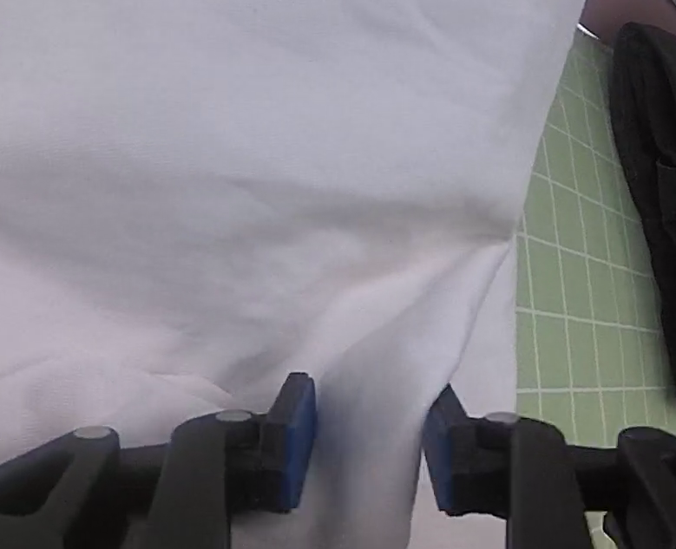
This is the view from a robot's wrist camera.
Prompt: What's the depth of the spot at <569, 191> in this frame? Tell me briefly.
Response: About 381 mm from the camera.

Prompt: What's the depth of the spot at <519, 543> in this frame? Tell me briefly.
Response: About 69 mm from the camera.

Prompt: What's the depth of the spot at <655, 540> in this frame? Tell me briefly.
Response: About 71 mm from the camera.

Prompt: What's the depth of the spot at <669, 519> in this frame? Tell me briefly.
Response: About 68 mm from the camera.

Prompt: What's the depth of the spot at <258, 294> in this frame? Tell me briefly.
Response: About 141 mm from the camera.

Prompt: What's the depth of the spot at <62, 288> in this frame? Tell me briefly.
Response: About 126 mm from the camera.

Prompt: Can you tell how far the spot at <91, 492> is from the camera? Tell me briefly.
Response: Maybe 79 mm.

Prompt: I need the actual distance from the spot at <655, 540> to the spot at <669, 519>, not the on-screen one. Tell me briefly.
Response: ~5 mm

